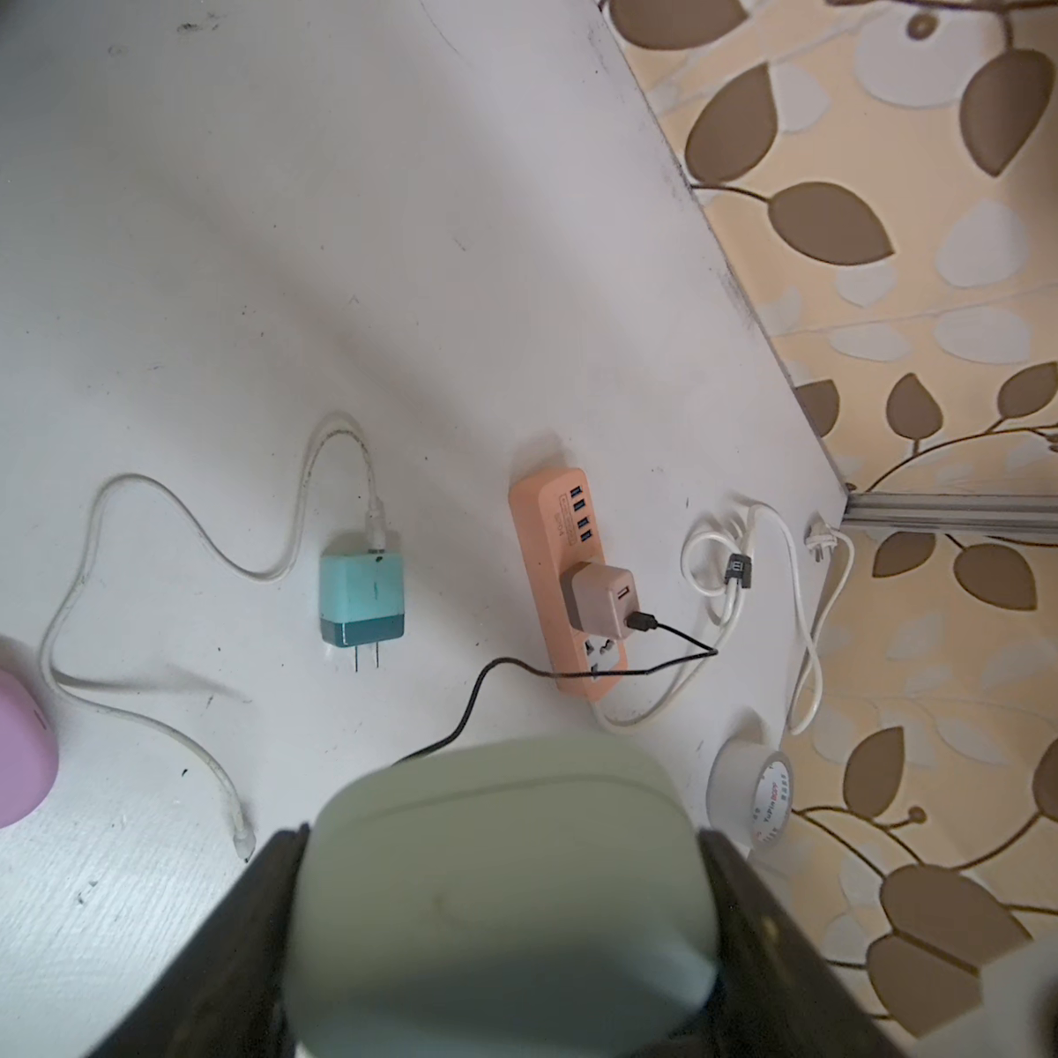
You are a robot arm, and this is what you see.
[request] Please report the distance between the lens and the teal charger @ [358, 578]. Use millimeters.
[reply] Around 308 mm.
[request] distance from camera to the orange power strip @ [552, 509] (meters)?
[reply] Around 0.392 m.
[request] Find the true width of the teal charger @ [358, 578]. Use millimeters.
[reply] Around 44 mm.
